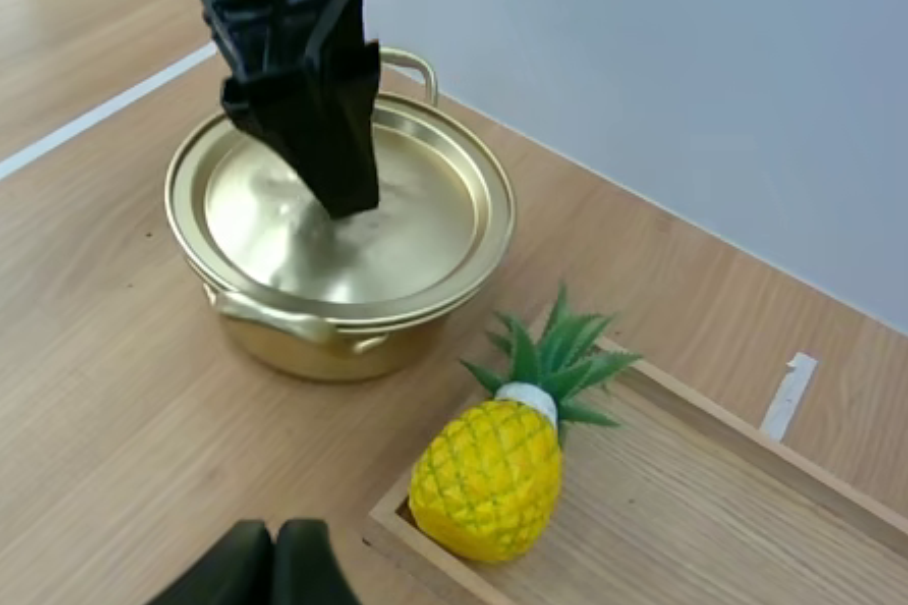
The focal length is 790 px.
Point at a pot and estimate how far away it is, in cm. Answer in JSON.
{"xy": [328, 300], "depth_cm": 34.6}
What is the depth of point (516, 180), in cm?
52.0
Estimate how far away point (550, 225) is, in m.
0.50
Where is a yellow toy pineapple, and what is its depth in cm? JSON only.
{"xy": [487, 479], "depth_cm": 30.6}
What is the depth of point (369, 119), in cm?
31.7
